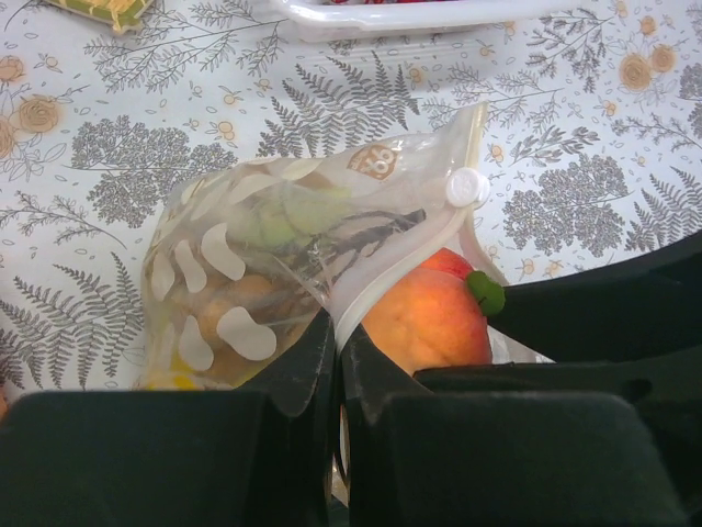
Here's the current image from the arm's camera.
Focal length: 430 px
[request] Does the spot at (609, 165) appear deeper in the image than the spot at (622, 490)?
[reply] Yes
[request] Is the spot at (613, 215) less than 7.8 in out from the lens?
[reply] No
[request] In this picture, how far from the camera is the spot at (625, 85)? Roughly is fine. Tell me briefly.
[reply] In camera coordinates, the spot at (625, 85) has a depth of 18 in.
